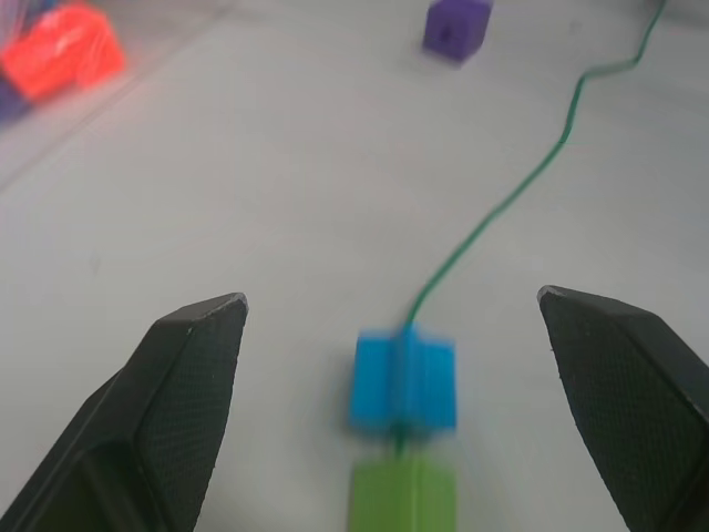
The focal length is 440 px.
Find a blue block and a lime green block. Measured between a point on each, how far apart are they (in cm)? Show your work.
Blue block: pixel (404, 382), depth: about 13.3 cm
Lime green block: pixel (401, 497), depth: about 11.9 cm
Difference in the image plane: about 2.8 cm
Depth difference = 13.3 - 11.9 = 1.4 cm
Straight-line distance = sqrt(difference in the image plane^2 + depth difference^2) = sqrt(2.8^2 + 1.4^2) = 3.1 cm
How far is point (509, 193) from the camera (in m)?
0.211
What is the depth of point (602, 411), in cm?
7.7
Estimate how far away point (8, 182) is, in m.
0.228
